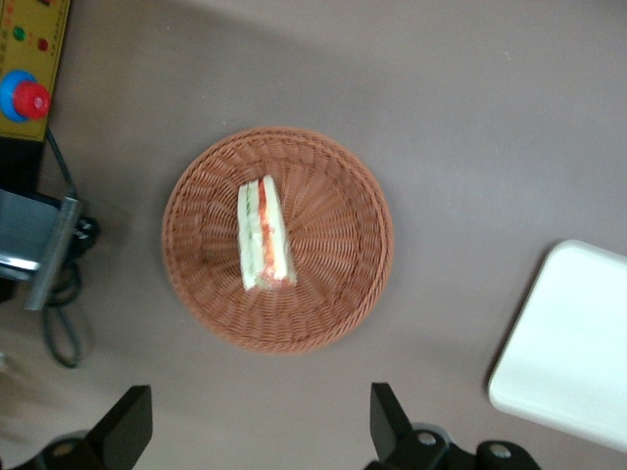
Tell me: the spot at pixel <225, 51> or the spot at pixel <209, 426>, which is nearer the camera? Answer in a sentence.
Comparing how far the spot at pixel <225, 51> and the spot at pixel <209, 426> are from the camera, the nearer is the spot at pixel <225, 51>.
How much is the distance from the spot at pixel <316, 233> to the spot at pixel <225, 51> (millimeters)? Answer in a sentence.
distance from the spot at pixel <316, 233> to the spot at pixel <225, 51> is roughly 266 mm
From this vantage point, how far off is the spot at pixel <144, 277> (millimeters)? Answer in a sentence.
From where the picture was taken, the spot at pixel <144, 277> is about 545 mm away.
Estimate how far from the lens the spot at pixel <316, 233> is. (in millimeters) Answer in a sentence.
In this image, the depth of the spot at pixel <316, 233> is roughly 522 mm.
Estimate how far the spot at pixel <144, 277> lies from the spot at pixel <209, 426> in the physical scene. (in millimeters) Answer in a sentence.
As the crow flies, the spot at pixel <209, 426> to the spot at pixel <144, 277> is 252 mm.
For this image, determine the depth of the spot at pixel <376, 74>. (in millimeters) Answer in a sentence.
From the viewpoint of this photo, the spot at pixel <376, 74> is 497 mm away.
